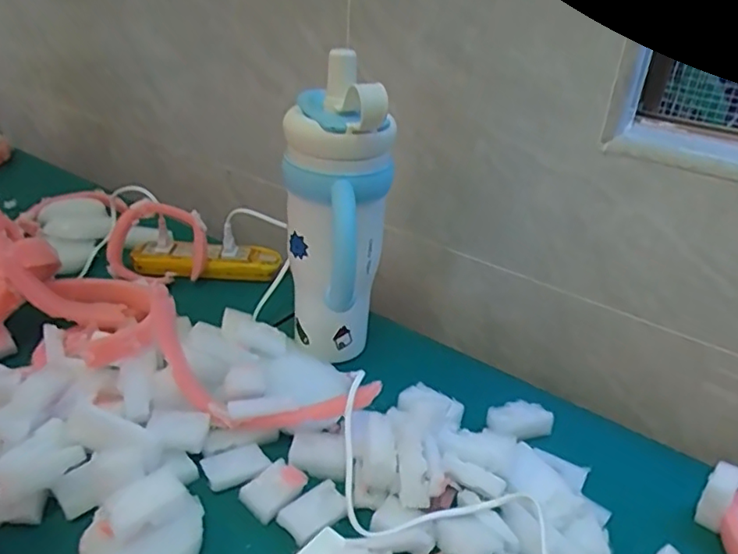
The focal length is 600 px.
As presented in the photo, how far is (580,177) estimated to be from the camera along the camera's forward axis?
0.647 meters

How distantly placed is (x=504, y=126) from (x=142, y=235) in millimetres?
463

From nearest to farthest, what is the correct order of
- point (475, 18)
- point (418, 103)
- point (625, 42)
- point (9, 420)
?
1. point (9, 420)
2. point (625, 42)
3. point (475, 18)
4. point (418, 103)

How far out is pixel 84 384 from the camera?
51.5 centimetres

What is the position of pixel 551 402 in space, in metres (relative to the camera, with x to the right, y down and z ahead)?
(0.229, 0.157, 0.756)

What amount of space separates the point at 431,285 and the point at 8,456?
519mm

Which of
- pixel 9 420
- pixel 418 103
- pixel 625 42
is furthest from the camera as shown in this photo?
pixel 418 103

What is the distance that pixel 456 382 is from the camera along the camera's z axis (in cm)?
73.8

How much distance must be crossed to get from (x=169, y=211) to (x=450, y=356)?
384mm

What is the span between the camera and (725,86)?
700mm

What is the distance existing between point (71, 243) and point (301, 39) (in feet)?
1.294

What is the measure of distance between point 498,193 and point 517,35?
6.86 inches

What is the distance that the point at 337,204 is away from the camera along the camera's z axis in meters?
0.494

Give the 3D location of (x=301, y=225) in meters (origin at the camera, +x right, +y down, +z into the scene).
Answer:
(-0.062, -0.047, 0.555)

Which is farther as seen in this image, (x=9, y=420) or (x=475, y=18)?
(x=475, y=18)

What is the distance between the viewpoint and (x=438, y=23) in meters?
0.675

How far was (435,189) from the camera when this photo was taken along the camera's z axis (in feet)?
2.470

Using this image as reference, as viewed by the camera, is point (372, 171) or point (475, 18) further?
point (475, 18)

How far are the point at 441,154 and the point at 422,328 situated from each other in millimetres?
243

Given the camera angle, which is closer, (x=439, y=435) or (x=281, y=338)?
(x=439, y=435)

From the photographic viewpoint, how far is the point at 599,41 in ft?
1.907

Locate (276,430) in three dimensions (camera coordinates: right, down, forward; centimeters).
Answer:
(-8.0, 13.2, 51.9)

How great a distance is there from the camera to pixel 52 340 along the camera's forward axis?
22.36 inches
